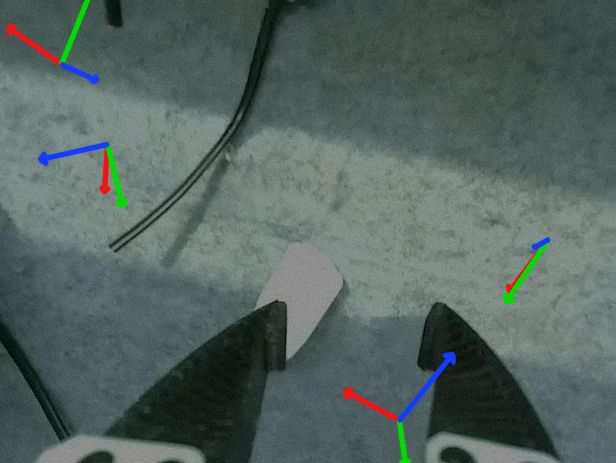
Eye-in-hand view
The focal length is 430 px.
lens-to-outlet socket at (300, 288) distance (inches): 8
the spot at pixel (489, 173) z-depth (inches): 8
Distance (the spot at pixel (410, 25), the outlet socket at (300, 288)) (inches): 5
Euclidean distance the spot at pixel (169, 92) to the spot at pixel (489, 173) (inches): 6
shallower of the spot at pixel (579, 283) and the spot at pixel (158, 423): spot at pixel (158, 423)
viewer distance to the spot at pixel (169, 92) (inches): 8
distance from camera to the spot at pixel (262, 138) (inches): 8
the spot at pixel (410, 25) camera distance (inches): 7
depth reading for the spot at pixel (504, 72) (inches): 7
